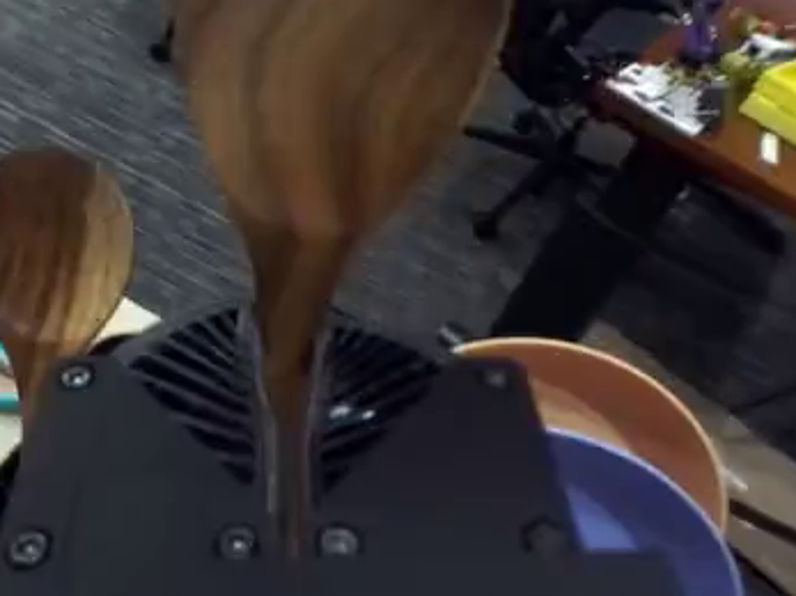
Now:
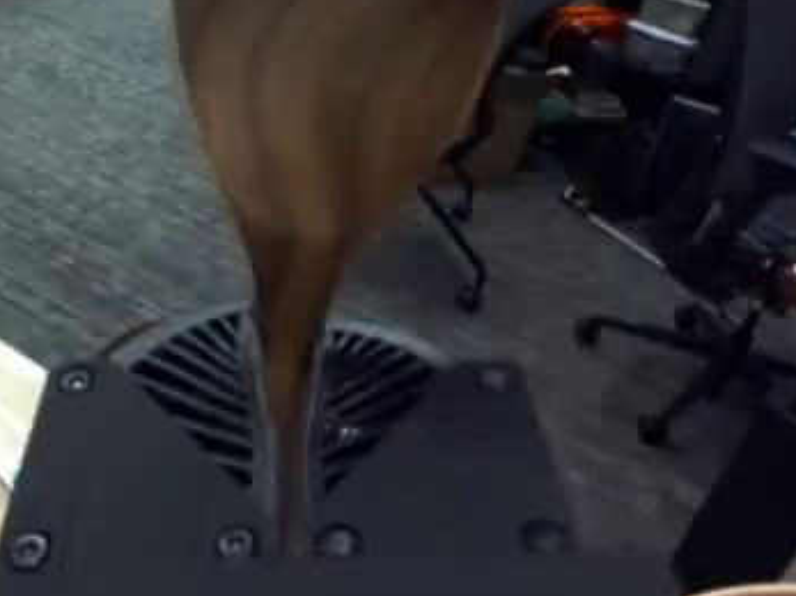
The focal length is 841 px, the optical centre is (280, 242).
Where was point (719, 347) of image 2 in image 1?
[546, 150]
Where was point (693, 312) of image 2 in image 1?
[531, 118]
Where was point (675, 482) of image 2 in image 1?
[499, 270]
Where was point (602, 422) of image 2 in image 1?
[441, 218]
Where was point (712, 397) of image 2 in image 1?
[537, 194]
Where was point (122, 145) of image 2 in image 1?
out of view
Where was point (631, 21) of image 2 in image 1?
out of view
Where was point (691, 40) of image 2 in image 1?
out of view
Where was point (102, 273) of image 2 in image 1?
out of view
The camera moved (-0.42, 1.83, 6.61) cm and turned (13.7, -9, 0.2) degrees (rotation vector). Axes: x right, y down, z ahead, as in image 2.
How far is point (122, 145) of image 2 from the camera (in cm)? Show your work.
In image 1: out of view, so can't triangulate
Depth by eye ≈ 309.4 cm
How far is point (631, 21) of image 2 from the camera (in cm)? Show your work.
In image 1: out of view, so can't triangulate
Depth by eye ≈ 349.4 cm
